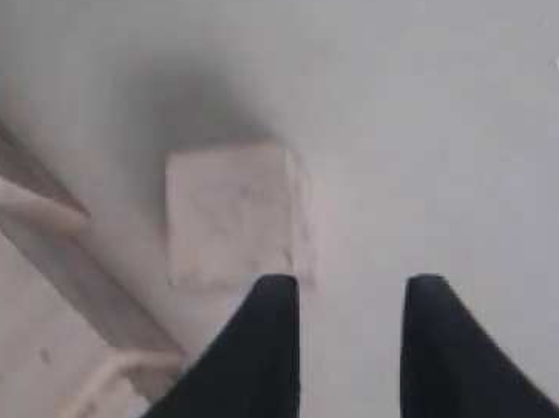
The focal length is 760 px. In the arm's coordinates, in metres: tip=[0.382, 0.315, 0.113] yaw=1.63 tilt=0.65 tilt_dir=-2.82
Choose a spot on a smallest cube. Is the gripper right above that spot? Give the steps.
Smallest cube: at (235, 216)
Spot straight below the gripper: (417, 324)
Gap right in the image ≈ -0.051 m
Gap up in the image ≈ 0.031 m
Image right, in the arm's axes = (cos(yaw), sin(yaw)) = (cos(1.63), sin(1.63)) = (-0.059, 0.998)
Image up, in the arm's axes = (-sin(yaw), cos(yaw)) = (-0.998, -0.059)
Move = gap right × image right + gap up × image up = -0.051 × (-0.059, 0.998) + 0.031 × (-0.998, -0.059) = (-0.028, -0.053) m
Target = tip + move = (0.382, 0.315) + (-0.028, -0.053) = (0.354, 0.262) m
Distance to move = √((-0.028)² + (-0.053)²) = 0.060 m
Lined up (within 0.02 m)? 0.060 ≥ 0.02, so no
